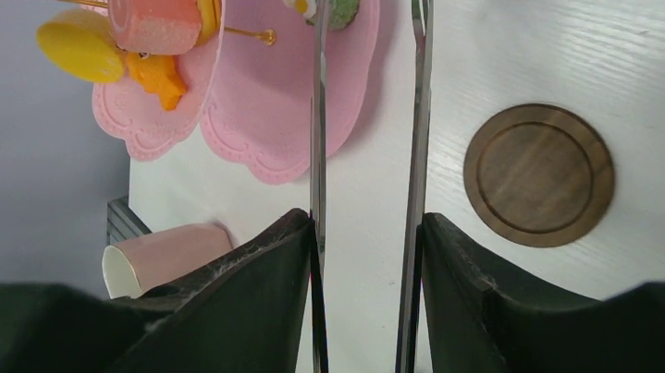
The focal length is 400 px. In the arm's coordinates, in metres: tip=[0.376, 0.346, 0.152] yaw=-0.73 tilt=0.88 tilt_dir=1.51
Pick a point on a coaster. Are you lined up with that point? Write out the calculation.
Coaster: at (537, 168)
Spot straight below the gripper: (494, 158)
Error right in the picture: about 0.027 m
Error up in the picture: about -0.003 m
Picture right, in the arm's axes = (cos(yaw), sin(yaw)) = (cos(-0.73), sin(-0.73)) = (0.745, -0.667)
Picture up, in the arm's axes = (-sin(yaw), cos(yaw)) = (0.667, 0.745)
Move = error right * picture right + error up * picture up = 0.027 * (0.745, -0.667) + (-0.003) * (0.667, 0.745) = (0.018, -0.020) m
Goal = tip + move = (0.376, 0.346) + (0.018, -0.020) = (0.394, 0.326) m
Distance to move = sqrt(0.018^2 + (-0.020)^2) = 0.027 m
Lined up (within 0.02 m)? 0.027 >= 0.02, so no
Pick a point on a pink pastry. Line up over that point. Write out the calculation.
Pink pastry: at (153, 8)
Spot straight below the gripper: (494, 158)
Error right in the picture: about -0.139 m
Error up in the picture: about 0.085 m
Picture right, in the arm's axes = (cos(yaw), sin(yaw)) = (cos(-0.73), sin(-0.73)) = (0.745, -0.667)
Picture up, in the arm's axes = (-sin(yaw), cos(yaw)) = (0.667, 0.745)
Move = error right * picture right + error up * picture up = -0.139 * (0.745, -0.667) + 0.085 * (0.667, 0.745) = (-0.047, 0.156) m
Goal = tip + move = (0.376, 0.346) + (-0.047, 0.156) = (0.329, 0.502) m
Distance to move = sqrt((-0.047)^2 + 0.156^2) = 0.163 m
Lined up to begin with (within 0.02 m)? 0.163 >= 0.02, so no
